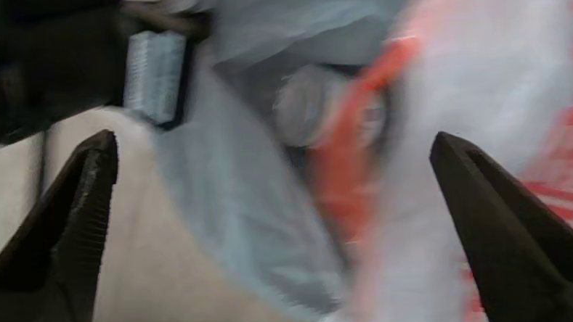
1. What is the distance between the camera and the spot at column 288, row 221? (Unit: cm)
27.3
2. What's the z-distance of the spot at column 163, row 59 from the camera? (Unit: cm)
21.5
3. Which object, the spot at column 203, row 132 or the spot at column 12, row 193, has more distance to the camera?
spot at column 12, row 193
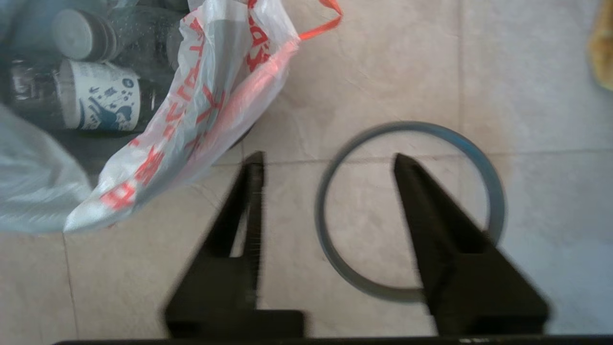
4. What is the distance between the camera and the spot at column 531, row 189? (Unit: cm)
42.1
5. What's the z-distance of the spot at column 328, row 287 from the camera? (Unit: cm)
46.5
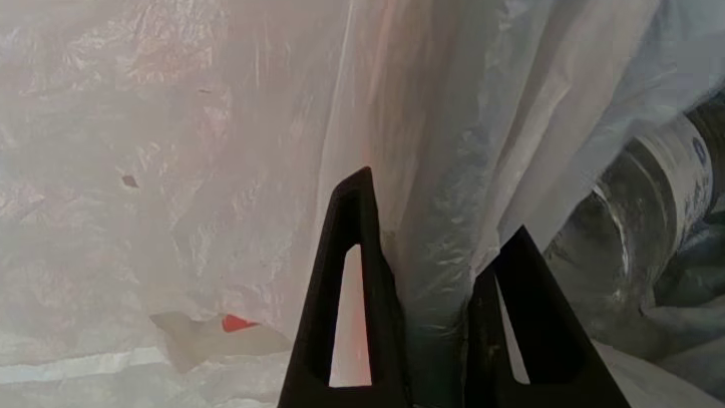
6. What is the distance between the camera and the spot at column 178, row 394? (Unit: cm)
28.3
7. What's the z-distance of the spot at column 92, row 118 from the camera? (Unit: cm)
25.2
